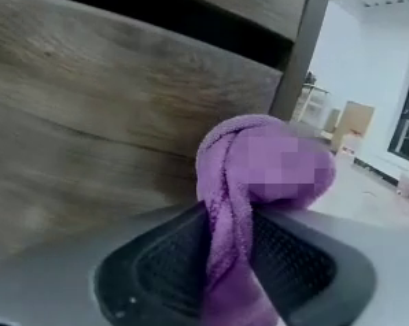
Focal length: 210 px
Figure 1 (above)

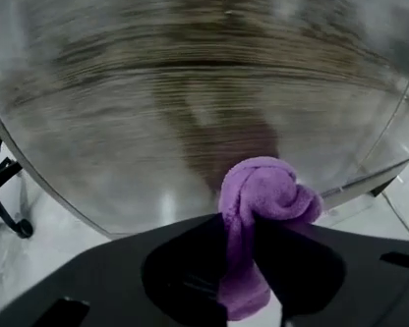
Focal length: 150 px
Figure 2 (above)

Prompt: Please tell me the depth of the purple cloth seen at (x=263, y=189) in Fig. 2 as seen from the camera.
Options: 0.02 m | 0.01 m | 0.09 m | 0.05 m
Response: 0.09 m

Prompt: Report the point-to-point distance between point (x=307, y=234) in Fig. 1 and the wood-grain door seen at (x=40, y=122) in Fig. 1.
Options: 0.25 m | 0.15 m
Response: 0.15 m

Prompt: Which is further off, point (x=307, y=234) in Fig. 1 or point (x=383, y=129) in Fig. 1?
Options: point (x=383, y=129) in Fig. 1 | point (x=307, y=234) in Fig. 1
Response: point (x=383, y=129) in Fig. 1

